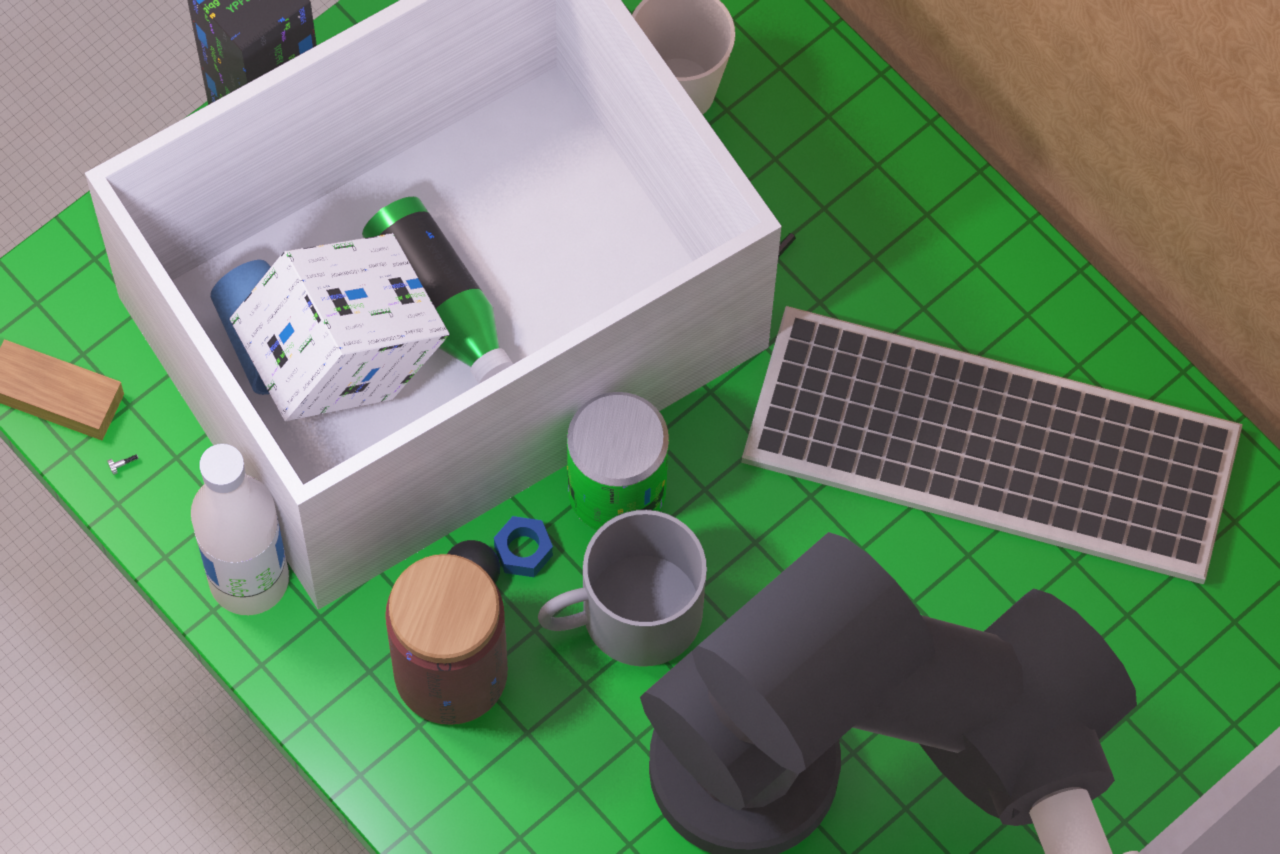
- How far off is the bottle located at <238, 535> from the mug located at <638, 589> in feet? Tell me briefly.
- Looks like 1.1 feet.
- What's the actual width across the mug located at <638, 589> in feet? Tell me briefly.
- 0.3 feet, roughly.
- What's your best estimate of how long the keyboard located at <993, 444> is in feet? Tell me briefly.
- I'd guess 1.2 feet.
- what is distance between the keyboard located at <993, 444> and the nut located at <520, 530>
Give it in feet. Tell me briefly.
- My estimate is 1.2 feet.
